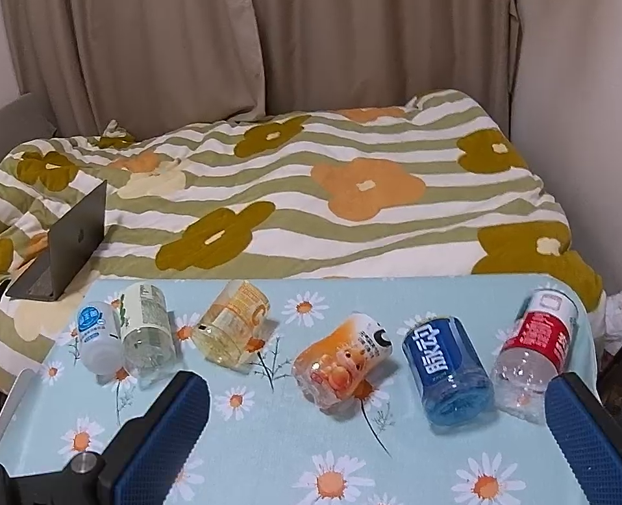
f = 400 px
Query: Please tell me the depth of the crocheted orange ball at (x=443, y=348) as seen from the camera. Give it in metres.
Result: I don't see a crocheted orange ball.
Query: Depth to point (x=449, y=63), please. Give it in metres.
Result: It's roughly 1.46m from the lens.
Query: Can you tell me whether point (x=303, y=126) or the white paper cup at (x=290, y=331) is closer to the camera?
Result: I'd need a view that shows the white paper cup, and this one doesn't.
